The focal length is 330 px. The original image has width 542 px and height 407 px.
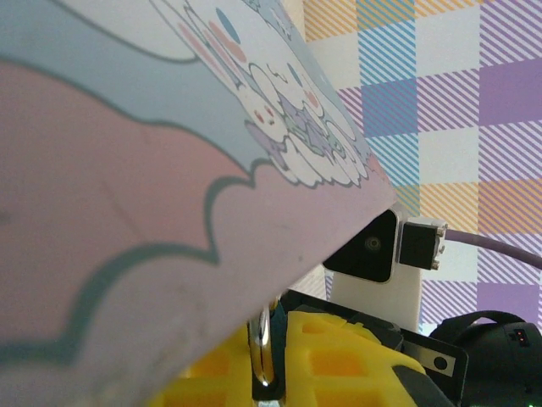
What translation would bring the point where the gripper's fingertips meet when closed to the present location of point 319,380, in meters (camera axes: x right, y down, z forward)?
(0.009, -0.003, -0.033)

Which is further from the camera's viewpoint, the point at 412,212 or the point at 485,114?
the point at 412,212

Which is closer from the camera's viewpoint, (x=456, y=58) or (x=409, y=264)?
(x=409, y=264)

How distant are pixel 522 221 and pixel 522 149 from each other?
115 millimetres

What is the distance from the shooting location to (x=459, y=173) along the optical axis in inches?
21.41

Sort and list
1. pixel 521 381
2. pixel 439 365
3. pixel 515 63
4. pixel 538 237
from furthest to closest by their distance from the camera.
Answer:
pixel 538 237, pixel 515 63, pixel 521 381, pixel 439 365

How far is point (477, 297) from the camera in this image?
574 millimetres

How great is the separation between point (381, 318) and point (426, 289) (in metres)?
0.48

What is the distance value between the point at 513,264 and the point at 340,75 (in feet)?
1.41

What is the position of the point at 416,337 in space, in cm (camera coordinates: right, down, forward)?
(7.9, 7.0, 17.4)

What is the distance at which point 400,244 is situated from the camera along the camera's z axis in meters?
0.18

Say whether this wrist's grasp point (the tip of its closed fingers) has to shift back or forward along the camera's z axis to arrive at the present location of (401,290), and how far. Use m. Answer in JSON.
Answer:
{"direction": "forward", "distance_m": 0.091}

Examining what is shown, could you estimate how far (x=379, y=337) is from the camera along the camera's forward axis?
0.15 metres

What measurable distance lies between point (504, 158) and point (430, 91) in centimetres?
15.5

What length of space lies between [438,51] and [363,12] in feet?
0.45

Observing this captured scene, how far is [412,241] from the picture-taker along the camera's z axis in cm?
17.7

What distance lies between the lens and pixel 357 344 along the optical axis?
7.1 cm

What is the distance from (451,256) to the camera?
22.65 inches

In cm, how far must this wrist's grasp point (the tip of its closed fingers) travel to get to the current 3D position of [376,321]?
9.8

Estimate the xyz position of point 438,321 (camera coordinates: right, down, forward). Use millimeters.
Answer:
(317, 216, 607)

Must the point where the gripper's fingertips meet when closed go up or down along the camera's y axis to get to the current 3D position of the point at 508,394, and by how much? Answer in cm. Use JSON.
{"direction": "down", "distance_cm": 7.6}

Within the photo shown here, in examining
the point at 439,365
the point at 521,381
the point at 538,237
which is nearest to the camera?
the point at 439,365

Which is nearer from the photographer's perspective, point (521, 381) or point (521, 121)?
point (521, 381)

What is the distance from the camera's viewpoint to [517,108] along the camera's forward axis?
1.630 ft

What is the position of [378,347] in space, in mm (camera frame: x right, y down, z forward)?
(24, 30, 70)

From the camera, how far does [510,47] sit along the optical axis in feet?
1.59
